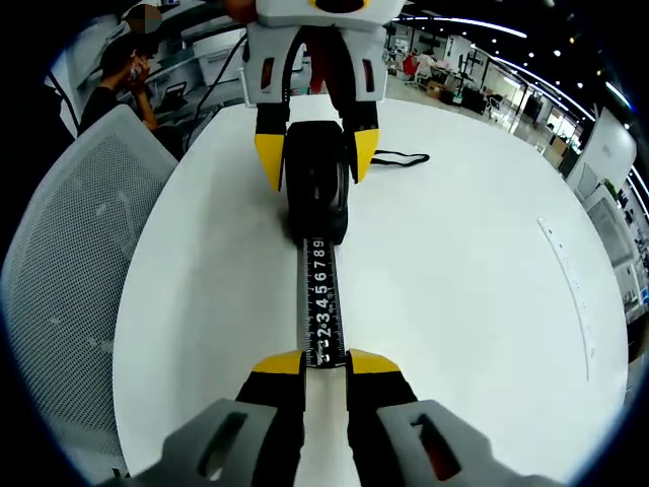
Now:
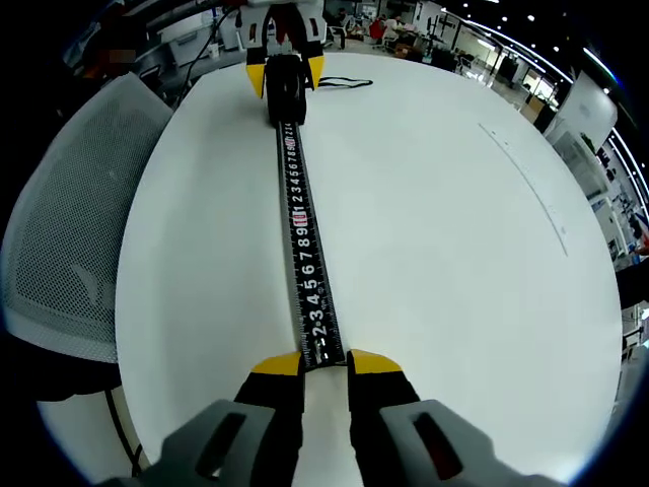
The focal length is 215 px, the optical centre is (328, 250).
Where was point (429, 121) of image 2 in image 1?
[493, 230]
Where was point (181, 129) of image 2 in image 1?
[176, 202]
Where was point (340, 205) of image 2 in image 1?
hidden
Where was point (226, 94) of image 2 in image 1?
[240, 152]
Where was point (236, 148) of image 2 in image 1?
[240, 279]
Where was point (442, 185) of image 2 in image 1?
[497, 355]
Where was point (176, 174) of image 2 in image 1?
[164, 294]
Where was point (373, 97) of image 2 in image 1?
[430, 187]
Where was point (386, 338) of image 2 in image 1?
out of view
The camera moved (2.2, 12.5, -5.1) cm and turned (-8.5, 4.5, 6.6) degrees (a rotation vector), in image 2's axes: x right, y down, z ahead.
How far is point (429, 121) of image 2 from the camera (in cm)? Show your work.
Same point in image 1: (493, 230)
Lens distortion: too large to triangulate
Depth by eye ≈ 26.5 cm
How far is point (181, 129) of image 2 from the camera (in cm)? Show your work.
Same point in image 1: (176, 202)
Lens distortion: too large to triangulate
Depth by eye ≈ 23.8 cm
